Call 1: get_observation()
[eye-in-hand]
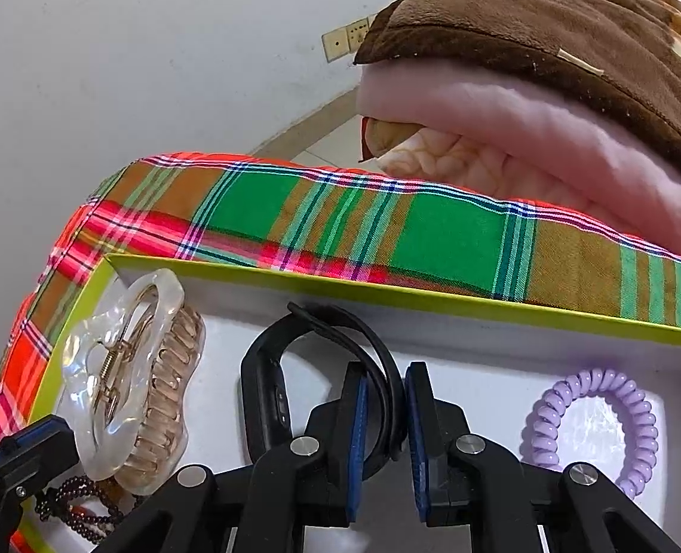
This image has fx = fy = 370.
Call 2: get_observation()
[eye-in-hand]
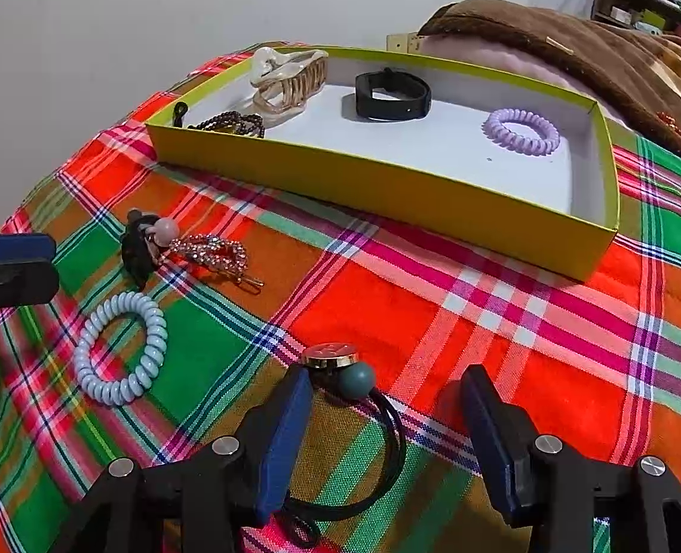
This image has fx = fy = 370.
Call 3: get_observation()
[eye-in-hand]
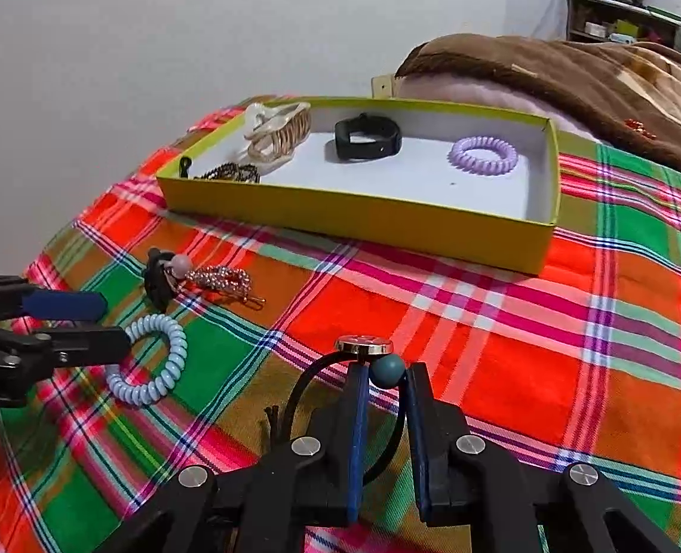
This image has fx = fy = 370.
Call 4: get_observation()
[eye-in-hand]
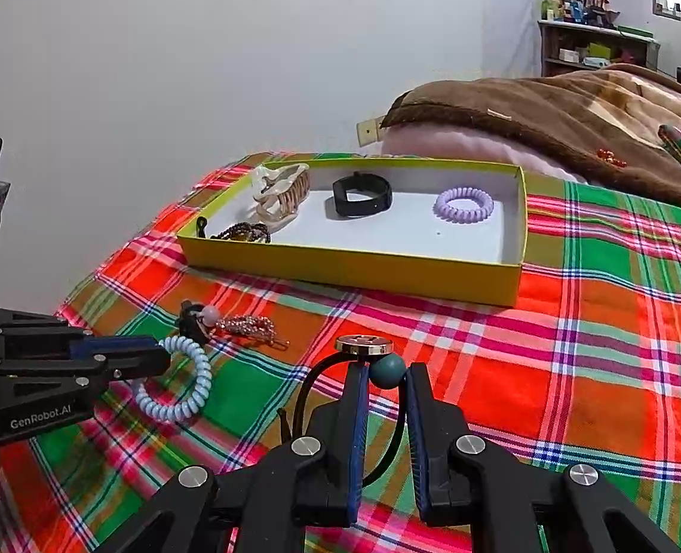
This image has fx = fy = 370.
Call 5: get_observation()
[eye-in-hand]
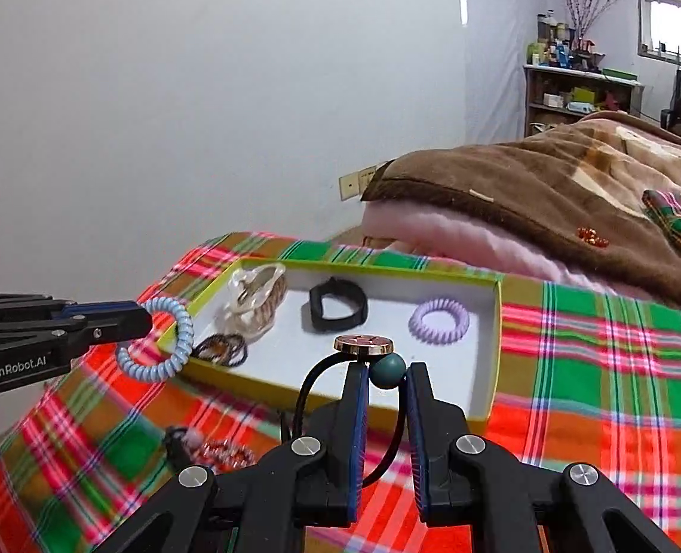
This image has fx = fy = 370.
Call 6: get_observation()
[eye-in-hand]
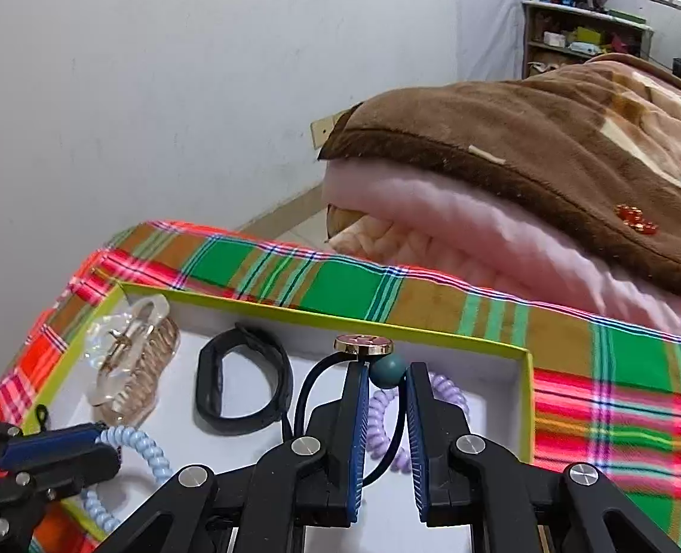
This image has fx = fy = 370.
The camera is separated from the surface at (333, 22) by 93.1cm.
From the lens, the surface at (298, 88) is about 98.7cm away.
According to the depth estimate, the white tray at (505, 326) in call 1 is 10.9cm from the camera.
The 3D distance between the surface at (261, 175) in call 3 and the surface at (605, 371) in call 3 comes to 27.0cm.
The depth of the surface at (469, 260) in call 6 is 35.7cm.
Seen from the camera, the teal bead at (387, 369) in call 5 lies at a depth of 11.8cm.
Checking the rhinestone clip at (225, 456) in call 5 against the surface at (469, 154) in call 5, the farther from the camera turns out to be the surface at (469, 154) in call 5.
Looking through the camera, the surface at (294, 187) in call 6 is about 115.6cm away.
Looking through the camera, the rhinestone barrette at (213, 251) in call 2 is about 16.6cm away.
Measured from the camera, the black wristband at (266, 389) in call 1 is 12.1cm away.
